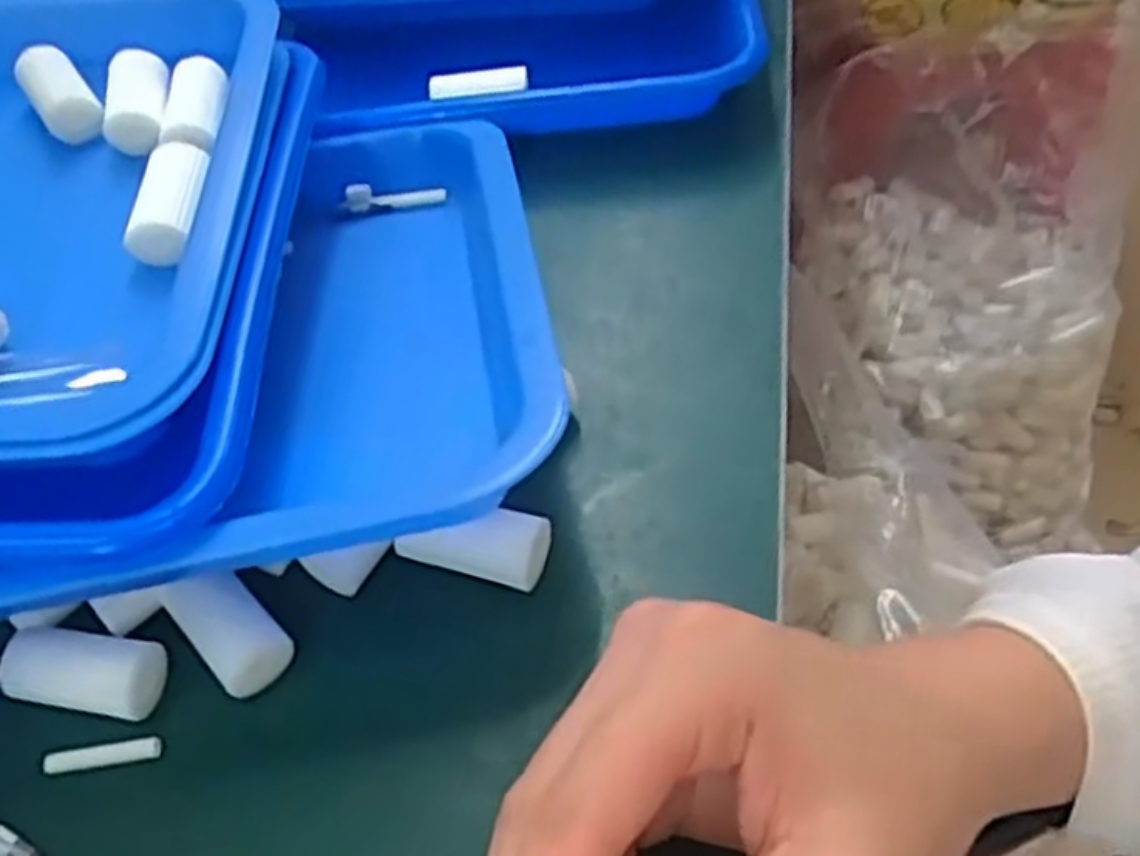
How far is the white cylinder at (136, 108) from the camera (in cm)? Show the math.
Endpoints: (141, 48), (128, 156)
Physical span: about 3.8 cm
Span in the image = sqrt((141 - 128)^2 + (156 - 48)^2) = 109 px
Focal length: about 1050 px
Depth = focal length * physical span / span in the image = 1050 * 3.8 / 109 = 36.6 cm
